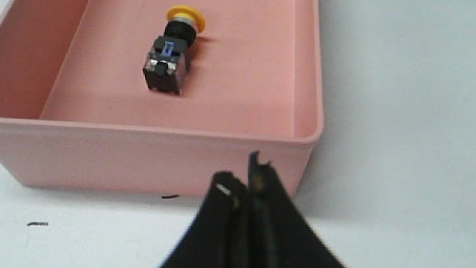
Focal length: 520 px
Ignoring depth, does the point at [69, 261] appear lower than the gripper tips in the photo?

Yes.

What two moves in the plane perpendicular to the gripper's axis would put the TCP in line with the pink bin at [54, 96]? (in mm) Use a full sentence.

The gripper should go 166 millimetres to the left and 113 millimetres down.

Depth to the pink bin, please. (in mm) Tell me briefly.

I'd estimate 459 millimetres.

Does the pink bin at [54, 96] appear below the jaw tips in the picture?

No.

